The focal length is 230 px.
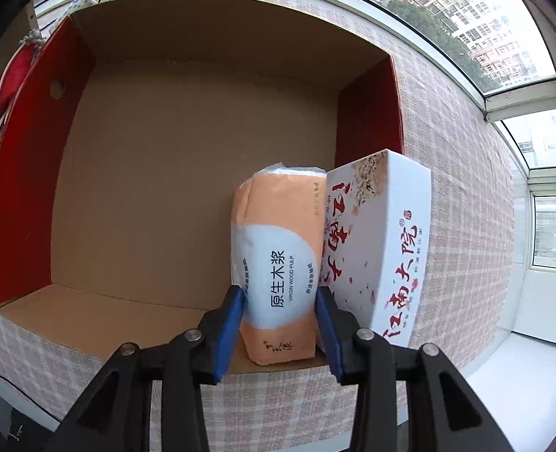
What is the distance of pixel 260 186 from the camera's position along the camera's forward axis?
0.113 metres

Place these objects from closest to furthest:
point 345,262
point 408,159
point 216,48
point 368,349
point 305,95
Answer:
1. point 368,349
2. point 408,159
3. point 345,262
4. point 216,48
5. point 305,95

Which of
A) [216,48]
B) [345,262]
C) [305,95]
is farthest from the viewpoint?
[305,95]

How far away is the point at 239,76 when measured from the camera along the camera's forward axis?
0.190 meters

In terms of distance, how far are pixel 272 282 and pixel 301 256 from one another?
0.066 feet

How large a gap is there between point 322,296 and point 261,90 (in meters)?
0.195

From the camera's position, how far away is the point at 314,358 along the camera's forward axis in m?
0.123

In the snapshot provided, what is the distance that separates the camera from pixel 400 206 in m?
0.098

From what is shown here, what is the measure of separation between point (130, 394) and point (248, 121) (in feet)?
0.699

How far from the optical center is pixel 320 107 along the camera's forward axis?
216 millimetres

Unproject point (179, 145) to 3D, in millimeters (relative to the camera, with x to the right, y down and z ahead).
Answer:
(-86, -71, 178)

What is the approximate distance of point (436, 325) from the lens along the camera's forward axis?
0.289m

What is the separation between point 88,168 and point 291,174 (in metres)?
0.187

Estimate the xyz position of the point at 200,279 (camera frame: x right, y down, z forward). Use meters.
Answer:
(-0.067, 0.046, 0.186)

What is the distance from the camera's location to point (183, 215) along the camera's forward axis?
18.1 centimetres

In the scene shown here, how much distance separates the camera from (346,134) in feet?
0.675

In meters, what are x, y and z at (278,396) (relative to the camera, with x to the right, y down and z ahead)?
(0.001, 0.197, 0.210)

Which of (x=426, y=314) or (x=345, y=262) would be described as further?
(x=426, y=314)

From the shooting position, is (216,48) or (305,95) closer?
(216,48)

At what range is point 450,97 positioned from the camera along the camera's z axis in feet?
1.011

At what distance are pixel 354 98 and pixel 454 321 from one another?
421mm

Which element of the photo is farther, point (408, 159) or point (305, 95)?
point (305, 95)

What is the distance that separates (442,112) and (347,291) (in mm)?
394
